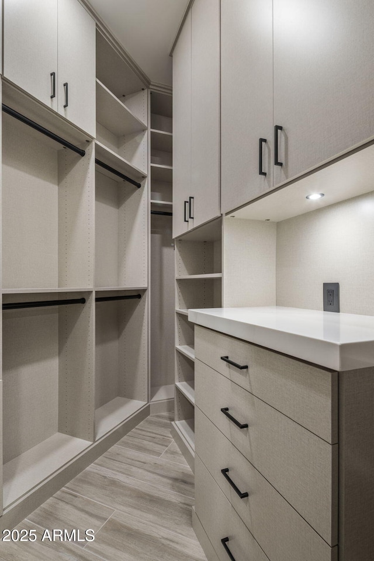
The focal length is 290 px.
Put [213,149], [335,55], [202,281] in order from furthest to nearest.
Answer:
[202,281] → [213,149] → [335,55]

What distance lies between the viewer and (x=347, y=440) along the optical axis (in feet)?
1.77

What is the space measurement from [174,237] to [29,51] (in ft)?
4.18

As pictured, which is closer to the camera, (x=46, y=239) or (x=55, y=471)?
(x=55, y=471)

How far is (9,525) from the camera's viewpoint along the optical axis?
1.28 metres

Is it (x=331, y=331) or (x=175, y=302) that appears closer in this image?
(x=331, y=331)

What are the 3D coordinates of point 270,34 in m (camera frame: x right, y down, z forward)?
(0.29, -0.85, 1.01)

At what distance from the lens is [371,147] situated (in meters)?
0.71

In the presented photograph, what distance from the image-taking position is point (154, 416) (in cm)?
243

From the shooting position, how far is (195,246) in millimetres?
2277

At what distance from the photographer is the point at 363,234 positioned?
107cm

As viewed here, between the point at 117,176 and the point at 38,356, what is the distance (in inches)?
59.2

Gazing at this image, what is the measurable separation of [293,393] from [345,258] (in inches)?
28.3

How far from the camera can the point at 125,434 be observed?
6.98 feet

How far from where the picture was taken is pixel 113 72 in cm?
222

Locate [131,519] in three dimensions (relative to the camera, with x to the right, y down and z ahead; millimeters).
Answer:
(-258, 1118, 1354)

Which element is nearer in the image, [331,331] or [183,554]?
[331,331]

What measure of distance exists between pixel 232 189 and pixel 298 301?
0.61 meters

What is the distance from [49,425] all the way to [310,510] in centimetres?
180

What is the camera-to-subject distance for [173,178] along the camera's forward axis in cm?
217

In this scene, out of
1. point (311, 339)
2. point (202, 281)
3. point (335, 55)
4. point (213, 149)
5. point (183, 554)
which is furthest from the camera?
point (202, 281)

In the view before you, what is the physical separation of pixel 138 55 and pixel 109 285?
5.69ft

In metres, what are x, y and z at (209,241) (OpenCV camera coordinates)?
(0.18, -0.31, 2.29)
